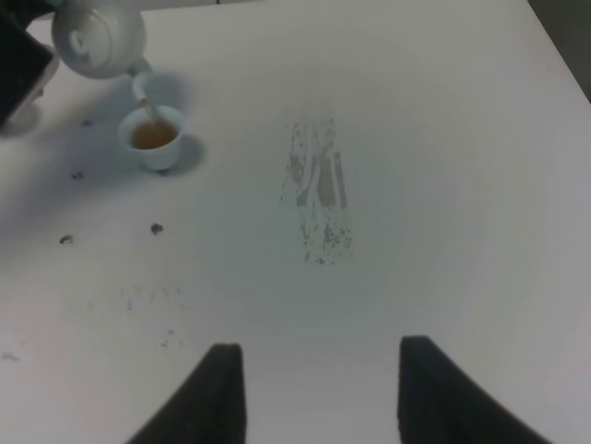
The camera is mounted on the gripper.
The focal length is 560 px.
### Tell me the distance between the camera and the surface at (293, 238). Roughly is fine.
Its depth is about 46 centimeters.

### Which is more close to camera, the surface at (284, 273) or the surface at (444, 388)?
The nearer one is the surface at (444, 388).

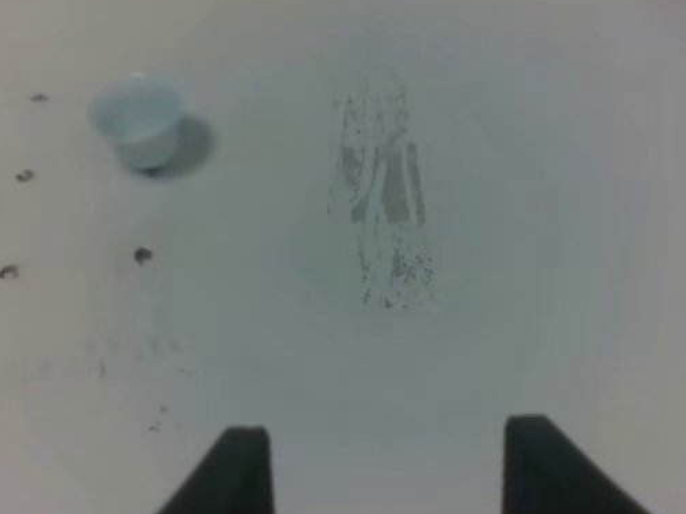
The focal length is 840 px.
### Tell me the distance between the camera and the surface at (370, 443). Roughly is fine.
Its depth is about 40 centimeters.

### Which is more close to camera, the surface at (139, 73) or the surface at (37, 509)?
The nearer one is the surface at (37, 509).

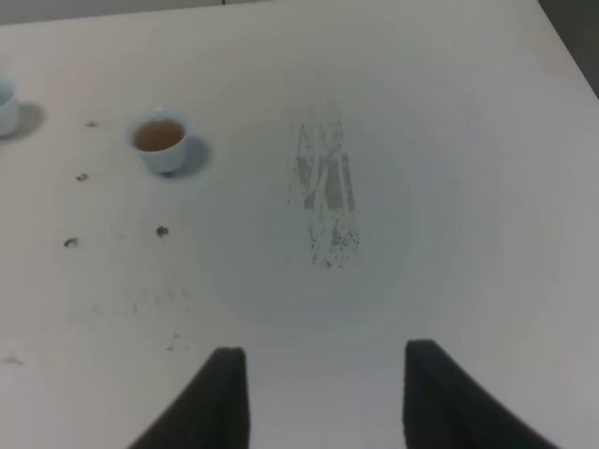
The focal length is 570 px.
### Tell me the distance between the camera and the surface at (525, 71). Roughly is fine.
Its depth is about 59 centimeters.

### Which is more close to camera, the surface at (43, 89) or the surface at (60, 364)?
The nearer one is the surface at (60, 364).

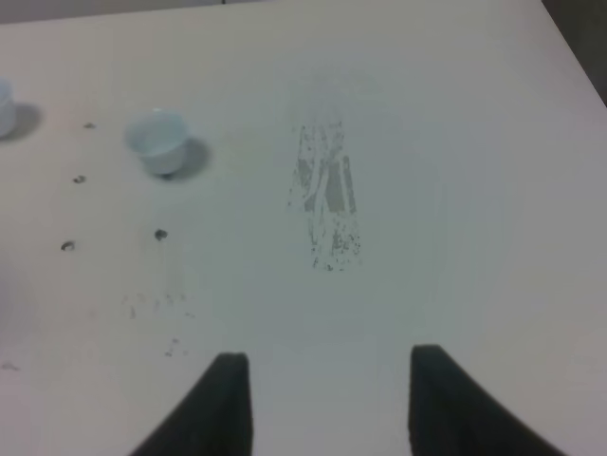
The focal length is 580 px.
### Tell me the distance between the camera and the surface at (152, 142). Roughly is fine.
Its depth is about 51 centimeters.

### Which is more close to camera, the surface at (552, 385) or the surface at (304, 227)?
The nearer one is the surface at (552, 385).

